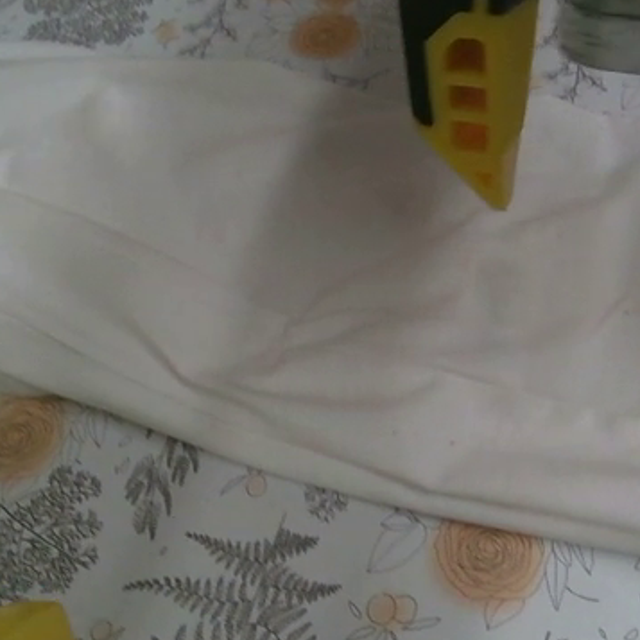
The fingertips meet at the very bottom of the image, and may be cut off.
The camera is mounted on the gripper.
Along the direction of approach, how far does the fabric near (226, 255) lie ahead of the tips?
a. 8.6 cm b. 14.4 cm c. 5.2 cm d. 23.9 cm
d
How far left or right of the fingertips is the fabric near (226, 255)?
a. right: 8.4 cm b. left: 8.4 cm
b
